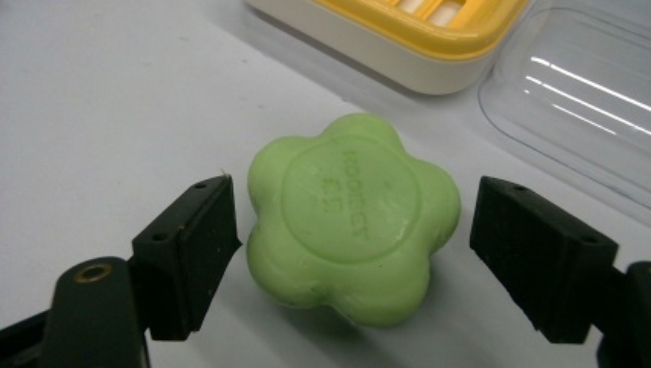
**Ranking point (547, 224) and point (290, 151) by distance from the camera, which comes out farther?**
Point (290, 151).

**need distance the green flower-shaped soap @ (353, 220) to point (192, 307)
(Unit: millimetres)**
43 millimeters.

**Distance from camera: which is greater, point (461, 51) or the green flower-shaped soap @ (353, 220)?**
Point (461, 51).

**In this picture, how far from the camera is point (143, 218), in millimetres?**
128 millimeters.

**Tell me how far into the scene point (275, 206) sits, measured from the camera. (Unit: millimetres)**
93 millimeters.

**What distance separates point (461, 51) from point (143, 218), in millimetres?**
134 millimeters.

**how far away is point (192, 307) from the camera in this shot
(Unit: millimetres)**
68 millimeters.

